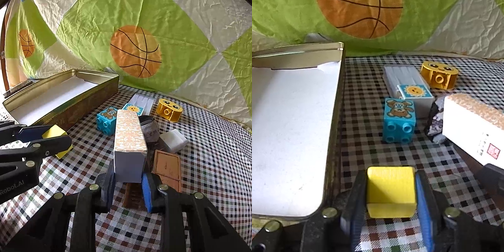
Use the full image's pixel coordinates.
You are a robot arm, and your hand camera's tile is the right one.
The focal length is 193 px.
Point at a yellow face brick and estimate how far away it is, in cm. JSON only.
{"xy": [439, 73], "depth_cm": 29.3}
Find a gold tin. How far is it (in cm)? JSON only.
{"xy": [336, 114], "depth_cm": 15.2}
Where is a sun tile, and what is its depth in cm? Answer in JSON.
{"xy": [415, 91], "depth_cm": 22.8}
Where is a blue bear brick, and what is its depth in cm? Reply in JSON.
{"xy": [399, 120], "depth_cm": 18.4}
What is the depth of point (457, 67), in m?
0.384
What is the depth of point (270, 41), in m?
0.276
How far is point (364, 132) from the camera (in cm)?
20.8
